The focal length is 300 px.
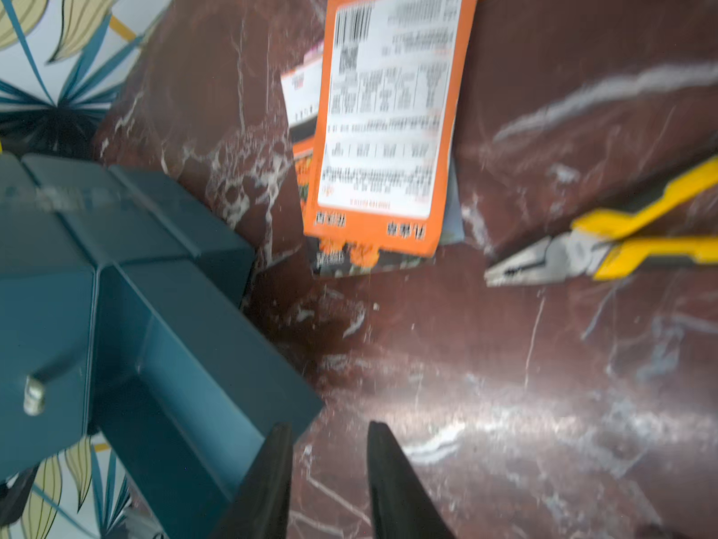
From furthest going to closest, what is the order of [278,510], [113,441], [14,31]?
[14,31] > [113,441] > [278,510]

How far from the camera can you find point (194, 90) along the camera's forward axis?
35.3 centimetres

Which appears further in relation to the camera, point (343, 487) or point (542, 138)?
point (343, 487)

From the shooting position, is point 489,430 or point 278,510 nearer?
point 278,510

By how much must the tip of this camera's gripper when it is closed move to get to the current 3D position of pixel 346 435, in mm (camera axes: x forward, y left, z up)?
(205, 4, -102)

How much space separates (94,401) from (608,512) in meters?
0.435

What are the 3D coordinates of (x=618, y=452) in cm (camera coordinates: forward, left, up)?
(19.9, -15.2, -10.1)

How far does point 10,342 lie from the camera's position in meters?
0.178

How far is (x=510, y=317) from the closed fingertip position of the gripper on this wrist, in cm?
16.5

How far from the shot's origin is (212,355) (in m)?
0.198

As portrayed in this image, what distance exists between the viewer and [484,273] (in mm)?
221

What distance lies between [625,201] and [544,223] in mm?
37

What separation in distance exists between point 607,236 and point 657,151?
0.153 ft

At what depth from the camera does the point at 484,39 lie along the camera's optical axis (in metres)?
0.202

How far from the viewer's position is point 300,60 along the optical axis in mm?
273

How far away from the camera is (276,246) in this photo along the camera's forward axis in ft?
1.042

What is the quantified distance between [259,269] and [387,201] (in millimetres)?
176

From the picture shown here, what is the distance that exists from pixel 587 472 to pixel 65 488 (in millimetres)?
920

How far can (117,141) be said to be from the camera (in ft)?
1.544

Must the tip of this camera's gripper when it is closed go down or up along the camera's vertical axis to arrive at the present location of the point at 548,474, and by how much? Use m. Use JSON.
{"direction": "down", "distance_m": 0.078}

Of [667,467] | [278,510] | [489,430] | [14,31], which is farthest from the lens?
[14,31]

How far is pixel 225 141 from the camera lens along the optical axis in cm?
33.6

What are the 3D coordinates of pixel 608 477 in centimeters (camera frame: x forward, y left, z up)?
(20.2, -15.0, -11.7)

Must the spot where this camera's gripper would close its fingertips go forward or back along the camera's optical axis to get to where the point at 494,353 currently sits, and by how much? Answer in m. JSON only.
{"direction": "forward", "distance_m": 0.129}

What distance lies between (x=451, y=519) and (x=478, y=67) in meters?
0.316

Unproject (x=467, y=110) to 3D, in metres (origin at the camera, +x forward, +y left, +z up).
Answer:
(0.213, -0.072, 0.101)

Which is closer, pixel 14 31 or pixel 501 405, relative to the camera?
pixel 501 405
